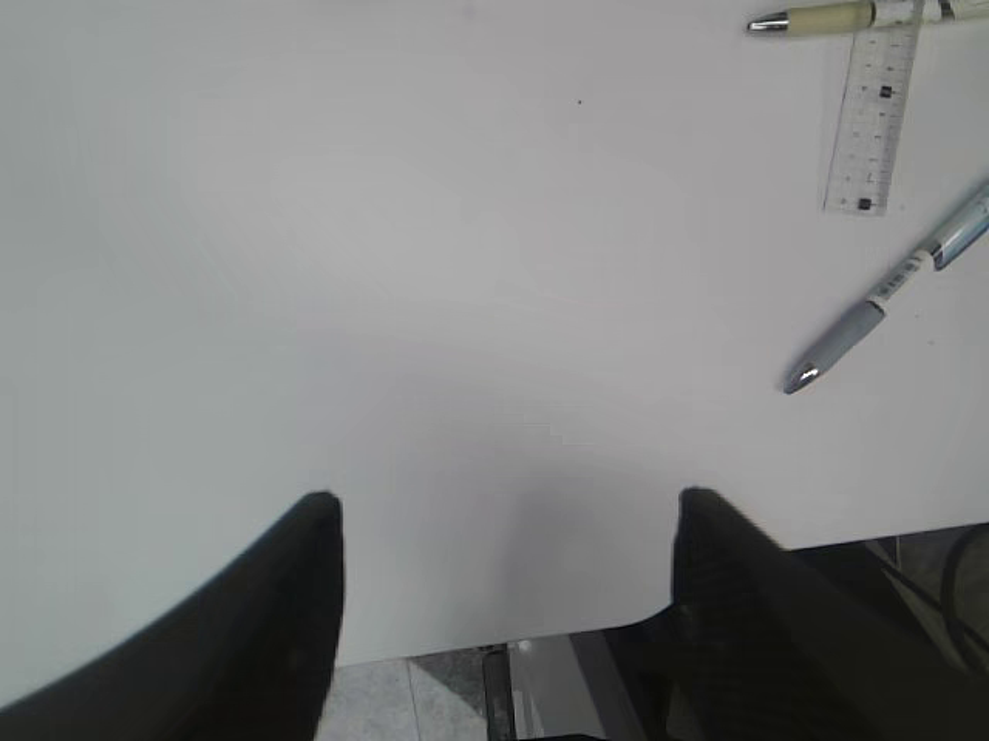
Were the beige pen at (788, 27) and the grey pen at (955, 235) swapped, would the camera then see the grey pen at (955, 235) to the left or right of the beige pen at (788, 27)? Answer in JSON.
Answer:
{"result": "left"}
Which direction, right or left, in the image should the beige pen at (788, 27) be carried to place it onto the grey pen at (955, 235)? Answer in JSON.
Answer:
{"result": "right"}
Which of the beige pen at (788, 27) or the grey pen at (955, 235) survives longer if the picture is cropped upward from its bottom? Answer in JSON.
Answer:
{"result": "the beige pen"}
